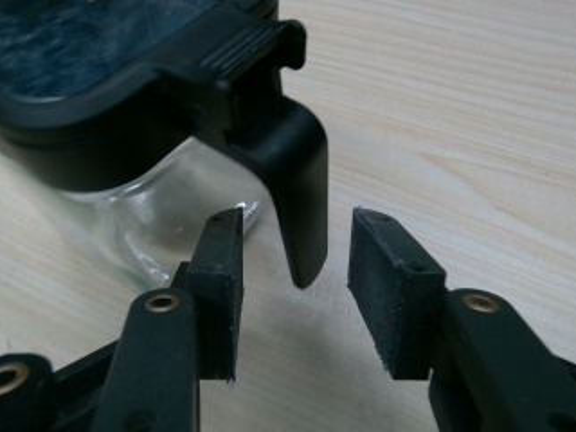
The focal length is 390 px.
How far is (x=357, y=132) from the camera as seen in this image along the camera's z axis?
0.184 meters

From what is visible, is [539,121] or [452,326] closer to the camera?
[452,326]

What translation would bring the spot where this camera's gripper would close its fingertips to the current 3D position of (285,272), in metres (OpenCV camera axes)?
(-0.003, 0.014, 0.032)

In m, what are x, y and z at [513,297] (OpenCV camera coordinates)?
(0.079, 0.029, 0.141)

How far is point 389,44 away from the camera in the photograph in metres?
0.221

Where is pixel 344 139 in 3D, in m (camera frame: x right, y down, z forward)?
(0.026, -0.035, 0.181)

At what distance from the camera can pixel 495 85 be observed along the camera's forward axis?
0.202 meters

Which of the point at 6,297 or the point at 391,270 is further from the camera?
the point at 6,297

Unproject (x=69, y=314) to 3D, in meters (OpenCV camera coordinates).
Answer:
(-0.078, 0.035, 0.135)

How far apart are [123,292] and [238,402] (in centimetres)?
5.7

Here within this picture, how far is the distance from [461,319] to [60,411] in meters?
0.065

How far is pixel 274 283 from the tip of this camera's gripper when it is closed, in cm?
3.5

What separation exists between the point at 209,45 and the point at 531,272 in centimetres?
13.8

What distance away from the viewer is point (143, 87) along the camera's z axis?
0.066 meters

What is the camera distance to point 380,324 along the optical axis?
0.274 ft

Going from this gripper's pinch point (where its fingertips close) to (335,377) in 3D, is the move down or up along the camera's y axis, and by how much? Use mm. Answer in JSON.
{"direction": "down", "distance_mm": 45}

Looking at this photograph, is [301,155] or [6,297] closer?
[301,155]

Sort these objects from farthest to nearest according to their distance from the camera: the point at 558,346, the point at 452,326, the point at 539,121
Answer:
the point at 539,121 → the point at 558,346 → the point at 452,326

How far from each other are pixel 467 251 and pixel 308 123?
101 millimetres

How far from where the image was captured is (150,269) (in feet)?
0.461

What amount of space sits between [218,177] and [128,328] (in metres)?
0.112

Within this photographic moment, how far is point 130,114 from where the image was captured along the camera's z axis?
0.067 m

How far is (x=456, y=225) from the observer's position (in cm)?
15.7

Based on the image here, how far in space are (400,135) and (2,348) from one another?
0.179 m

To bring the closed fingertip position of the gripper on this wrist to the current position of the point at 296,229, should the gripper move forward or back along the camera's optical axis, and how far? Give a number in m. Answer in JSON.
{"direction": "back", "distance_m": 0.025}

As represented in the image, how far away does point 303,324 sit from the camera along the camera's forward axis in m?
0.134

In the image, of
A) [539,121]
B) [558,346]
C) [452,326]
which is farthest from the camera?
[539,121]
